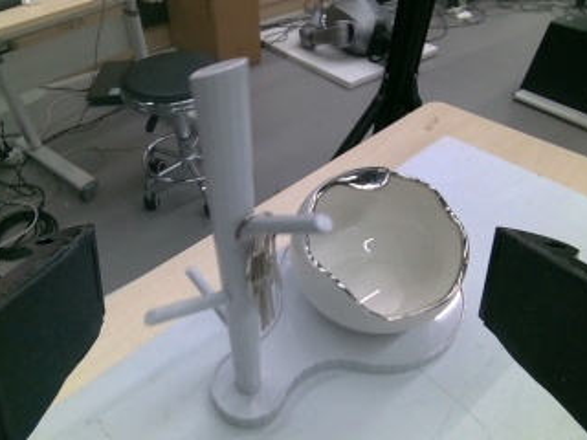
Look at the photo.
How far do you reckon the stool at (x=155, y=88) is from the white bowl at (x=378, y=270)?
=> approximately 0.939 meters
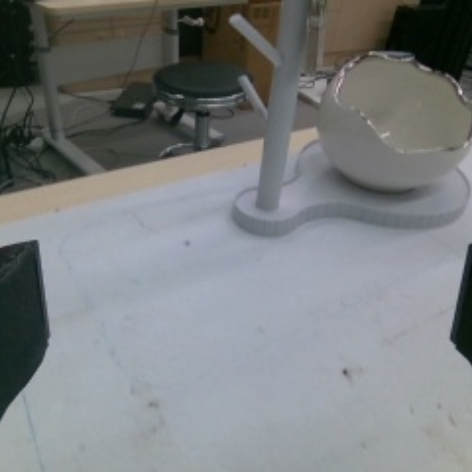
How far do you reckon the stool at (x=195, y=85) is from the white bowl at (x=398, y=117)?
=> approximately 0.916 meters
